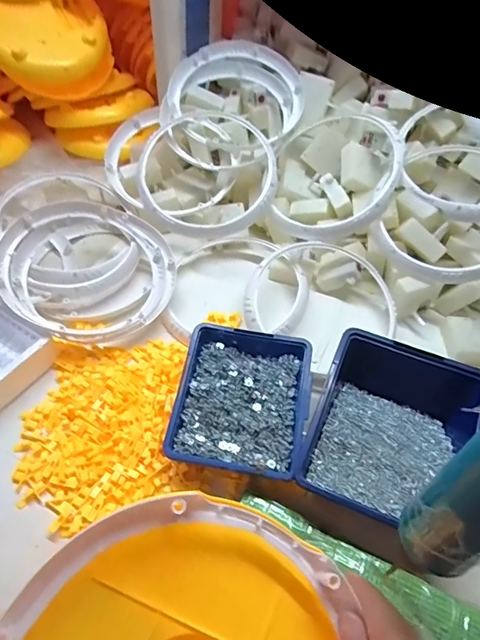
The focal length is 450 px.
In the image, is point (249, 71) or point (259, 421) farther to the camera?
point (249, 71)

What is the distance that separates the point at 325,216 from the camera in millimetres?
602

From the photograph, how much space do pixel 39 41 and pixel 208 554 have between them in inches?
28.16

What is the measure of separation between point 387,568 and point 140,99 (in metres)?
0.731

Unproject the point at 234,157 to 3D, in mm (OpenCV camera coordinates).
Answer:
(-7, -227, 627)

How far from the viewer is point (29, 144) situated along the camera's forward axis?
30.54 inches

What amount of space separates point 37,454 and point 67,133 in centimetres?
54.1

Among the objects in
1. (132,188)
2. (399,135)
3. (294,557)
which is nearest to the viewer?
(294,557)

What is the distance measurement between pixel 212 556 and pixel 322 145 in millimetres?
540

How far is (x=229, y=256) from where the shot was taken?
62.7cm

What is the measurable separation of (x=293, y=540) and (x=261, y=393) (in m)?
0.208

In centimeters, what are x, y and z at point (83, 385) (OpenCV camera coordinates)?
(-16.6, 6.9, 47.6)

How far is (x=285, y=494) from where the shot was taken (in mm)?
416

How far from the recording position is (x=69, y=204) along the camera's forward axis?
0.543 metres

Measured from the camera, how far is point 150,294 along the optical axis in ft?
1.800

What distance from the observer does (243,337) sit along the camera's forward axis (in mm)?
466

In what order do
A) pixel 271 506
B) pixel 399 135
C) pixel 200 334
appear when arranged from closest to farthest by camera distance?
1. pixel 271 506
2. pixel 200 334
3. pixel 399 135

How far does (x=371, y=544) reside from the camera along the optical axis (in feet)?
1.287

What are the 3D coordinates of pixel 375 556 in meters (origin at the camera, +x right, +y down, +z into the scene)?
(0.114, 0.199, 0.376)

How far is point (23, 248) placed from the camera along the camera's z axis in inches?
20.79

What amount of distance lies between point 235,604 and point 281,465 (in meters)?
0.164

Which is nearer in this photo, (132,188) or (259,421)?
(259,421)

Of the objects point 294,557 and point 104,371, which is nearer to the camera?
point 294,557
